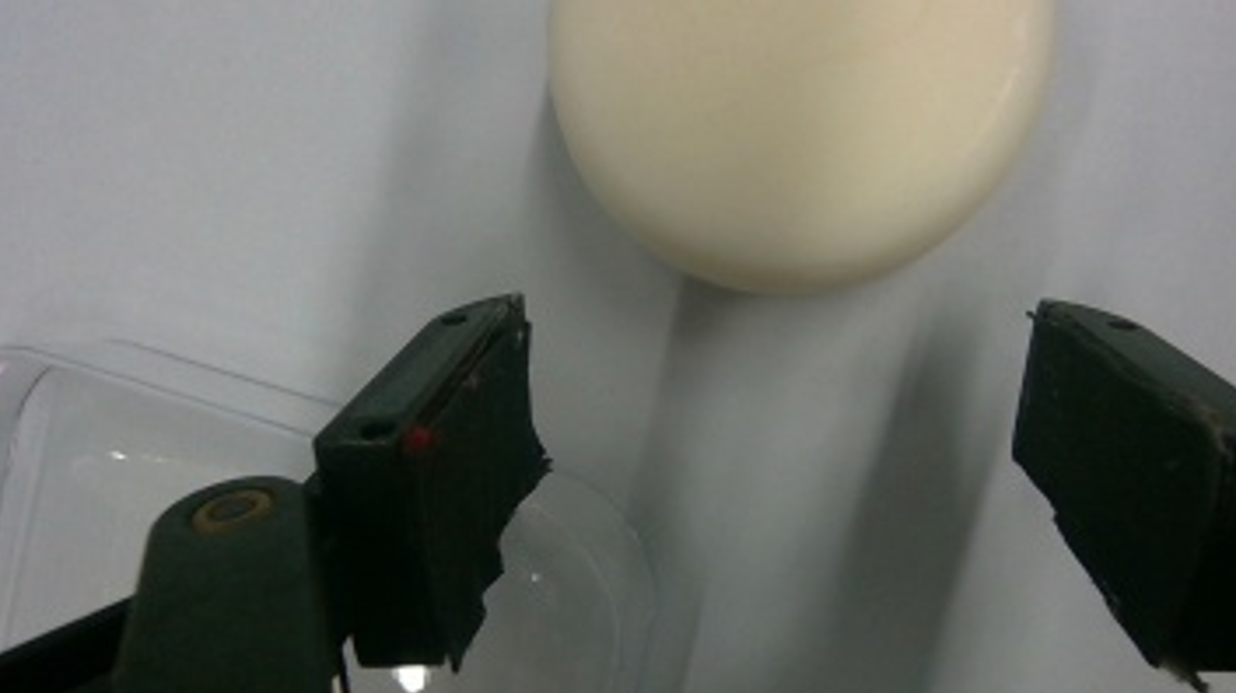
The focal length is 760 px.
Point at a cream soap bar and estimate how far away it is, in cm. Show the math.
Pixel: (800, 89)
Endpoints: (554, 99), (1041, 99)
Span in pixels = 1041 − 554 = 487 px
Physical span ≈ 6.0 cm
Distance from the camera = focal length × physical span ÷ span in pixels = 760 × 6.0 ÷ 487 = 9.4 cm
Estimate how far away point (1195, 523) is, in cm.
6.7
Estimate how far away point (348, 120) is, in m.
0.140
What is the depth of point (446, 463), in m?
0.073
